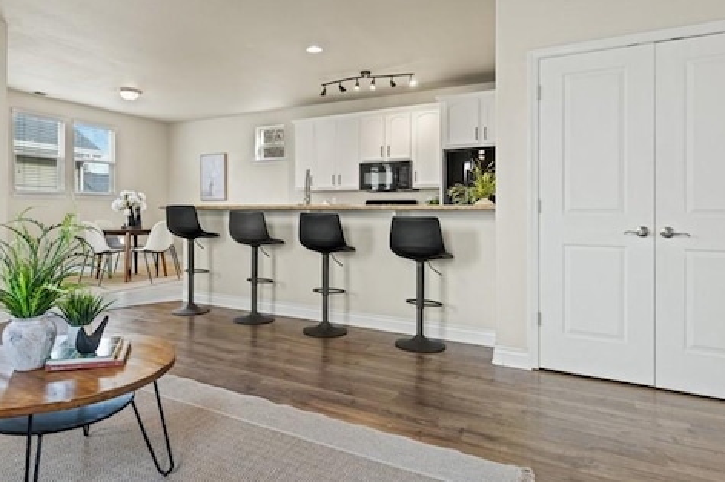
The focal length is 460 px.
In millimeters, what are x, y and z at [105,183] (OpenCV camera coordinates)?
(-4380, -980, 7303)

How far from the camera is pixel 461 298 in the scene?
12.4ft

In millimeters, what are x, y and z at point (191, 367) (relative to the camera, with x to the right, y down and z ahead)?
(-1159, 847, 3007)

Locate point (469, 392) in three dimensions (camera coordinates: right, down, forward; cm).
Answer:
(60, 87, 276)

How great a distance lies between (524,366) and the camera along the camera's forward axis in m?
3.20

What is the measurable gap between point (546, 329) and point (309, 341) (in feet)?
5.68

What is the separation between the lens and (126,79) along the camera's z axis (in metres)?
5.52

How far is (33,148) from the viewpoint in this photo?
620 cm

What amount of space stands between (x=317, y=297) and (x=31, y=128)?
5.24 m

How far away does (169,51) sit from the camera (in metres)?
4.62

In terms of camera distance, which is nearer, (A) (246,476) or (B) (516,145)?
(A) (246,476)

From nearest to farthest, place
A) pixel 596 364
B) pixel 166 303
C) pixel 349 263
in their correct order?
pixel 596 364, pixel 349 263, pixel 166 303

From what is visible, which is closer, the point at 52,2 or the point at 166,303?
the point at 52,2

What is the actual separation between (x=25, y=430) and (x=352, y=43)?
428 centimetres

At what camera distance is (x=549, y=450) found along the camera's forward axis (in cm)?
212

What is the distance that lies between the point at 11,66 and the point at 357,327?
5.00 m

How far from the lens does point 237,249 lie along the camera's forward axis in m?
4.79

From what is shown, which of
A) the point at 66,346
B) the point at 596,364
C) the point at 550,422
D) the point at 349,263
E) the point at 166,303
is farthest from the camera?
the point at 166,303

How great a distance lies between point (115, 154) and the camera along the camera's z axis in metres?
7.44

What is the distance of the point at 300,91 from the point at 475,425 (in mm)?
5362

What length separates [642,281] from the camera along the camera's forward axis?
2.94 m

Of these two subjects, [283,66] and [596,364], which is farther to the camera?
[283,66]

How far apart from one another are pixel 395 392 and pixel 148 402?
4.51 ft
